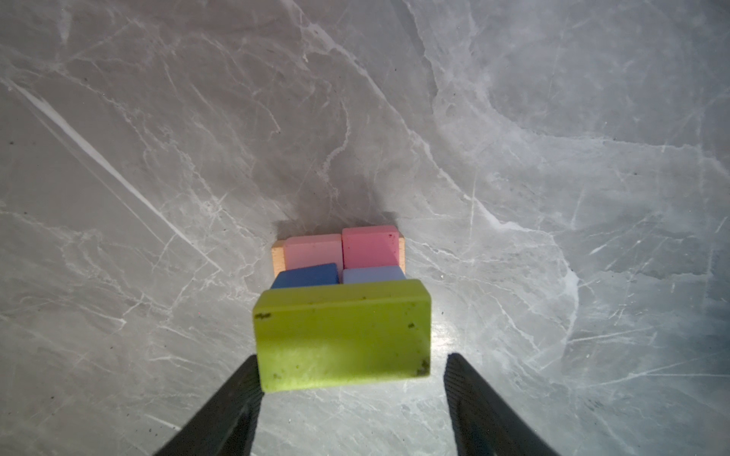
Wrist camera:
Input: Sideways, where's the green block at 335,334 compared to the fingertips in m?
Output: left by 0.006 m
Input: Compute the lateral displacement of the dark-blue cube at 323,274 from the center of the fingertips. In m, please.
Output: left by 0.014 m
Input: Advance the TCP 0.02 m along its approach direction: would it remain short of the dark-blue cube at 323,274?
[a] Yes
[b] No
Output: [a] Yes
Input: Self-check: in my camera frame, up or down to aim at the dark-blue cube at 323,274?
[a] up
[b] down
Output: [a] up
